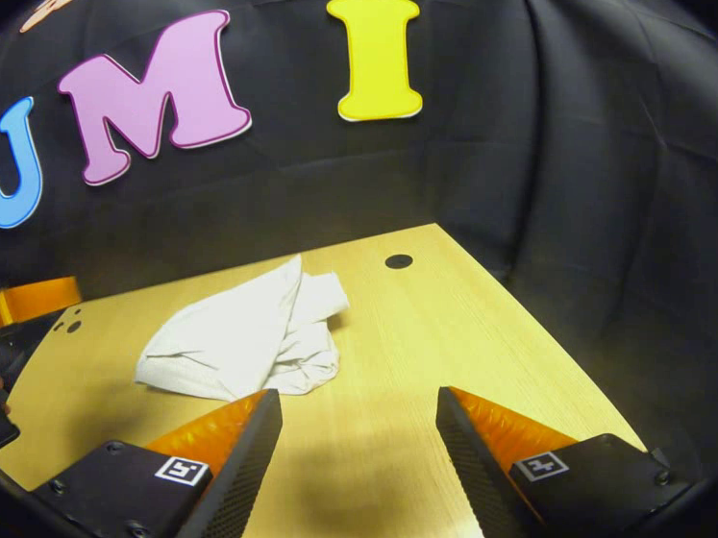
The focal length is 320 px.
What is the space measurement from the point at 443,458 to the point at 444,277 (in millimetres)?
363

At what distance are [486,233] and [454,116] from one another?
343 millimetres

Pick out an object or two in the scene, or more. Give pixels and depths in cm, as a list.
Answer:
- table (406, 352): 40.3 cm

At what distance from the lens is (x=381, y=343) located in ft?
1.399

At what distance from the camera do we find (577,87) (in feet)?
1.260

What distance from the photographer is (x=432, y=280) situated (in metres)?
0.544

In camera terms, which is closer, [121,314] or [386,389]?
[386,389]

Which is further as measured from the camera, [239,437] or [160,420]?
[160,420]

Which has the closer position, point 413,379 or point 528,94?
point 413,379

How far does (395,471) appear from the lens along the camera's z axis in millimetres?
248

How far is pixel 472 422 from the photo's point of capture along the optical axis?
10.5cm

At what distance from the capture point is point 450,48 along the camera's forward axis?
1.369 ft

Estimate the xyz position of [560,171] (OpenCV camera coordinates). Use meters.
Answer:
(0.432, -0.232, 0.523)

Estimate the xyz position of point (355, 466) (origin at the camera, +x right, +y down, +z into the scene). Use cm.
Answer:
(-0.2, 23.3, 25.9)

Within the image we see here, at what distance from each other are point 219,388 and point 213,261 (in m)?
0.383

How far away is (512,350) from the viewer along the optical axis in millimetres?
365

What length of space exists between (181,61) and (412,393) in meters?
0.654

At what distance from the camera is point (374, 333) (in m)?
0.447
